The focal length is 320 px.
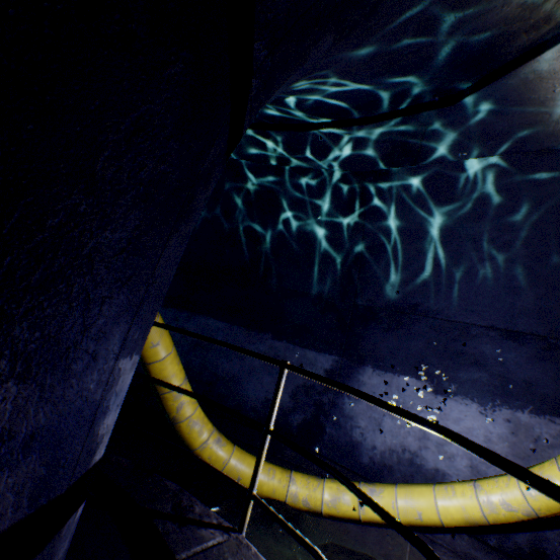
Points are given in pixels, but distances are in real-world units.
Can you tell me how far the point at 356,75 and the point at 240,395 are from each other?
17.3 ft

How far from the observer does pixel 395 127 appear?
10.6 ft

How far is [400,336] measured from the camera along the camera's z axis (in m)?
5.01

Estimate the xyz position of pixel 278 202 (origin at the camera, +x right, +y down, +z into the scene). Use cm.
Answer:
(-1, -133, 547)

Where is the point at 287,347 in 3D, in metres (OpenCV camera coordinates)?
(0.14, 1.22, 5.89)

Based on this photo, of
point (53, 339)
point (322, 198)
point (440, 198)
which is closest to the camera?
point (53, 339)

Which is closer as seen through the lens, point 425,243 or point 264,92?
point 264,92

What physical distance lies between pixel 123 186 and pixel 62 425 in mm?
542

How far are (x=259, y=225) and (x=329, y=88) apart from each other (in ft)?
11.1

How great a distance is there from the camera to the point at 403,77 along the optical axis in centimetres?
257

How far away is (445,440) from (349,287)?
2.59m

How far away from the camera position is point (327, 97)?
296 centimetres

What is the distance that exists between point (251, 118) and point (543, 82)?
2.48m

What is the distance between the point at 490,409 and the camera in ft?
13.4

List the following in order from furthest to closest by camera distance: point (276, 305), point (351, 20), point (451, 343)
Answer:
point (276, 305) → point (451, 343) → point (351, 20)

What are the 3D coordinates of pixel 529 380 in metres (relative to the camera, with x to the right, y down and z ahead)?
(3.08, 1.23, 3.89)

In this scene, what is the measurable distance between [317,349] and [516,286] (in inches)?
123

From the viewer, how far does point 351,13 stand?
137cm

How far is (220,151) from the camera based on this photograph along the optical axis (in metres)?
1.11

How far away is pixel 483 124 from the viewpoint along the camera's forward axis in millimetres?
2852

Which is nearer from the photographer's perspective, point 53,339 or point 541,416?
point 53,339

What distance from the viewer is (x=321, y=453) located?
5.30 m

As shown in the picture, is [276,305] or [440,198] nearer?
[440,198]
